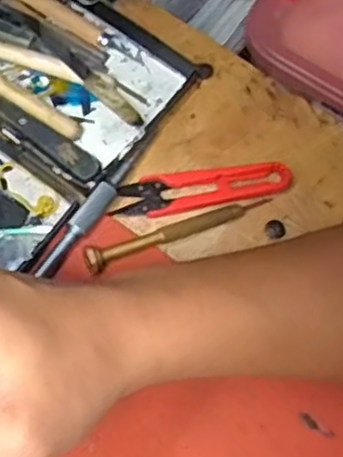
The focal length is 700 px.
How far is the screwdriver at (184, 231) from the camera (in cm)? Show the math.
Edges: (88, 271), (268, 199)
True span across the line of sight ≈ 10.5 cm
Span in the image = √((268 − 88)² + (271 − 199)²) = 194 px
Depth = focal length × true span / span in the image = 700 × 10.5 / 194 = 37.9 cm
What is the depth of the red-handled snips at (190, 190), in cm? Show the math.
Edges: (112, 209), (293, 178)
True span across the line of sight ≈ 10.3 cm
Span in the image = √((293 − 112)² + (209 − 178)²) = 184 px
Depth = focal length × true span / span in the image = 700 × 10.3 / 184 = 39.2 cm
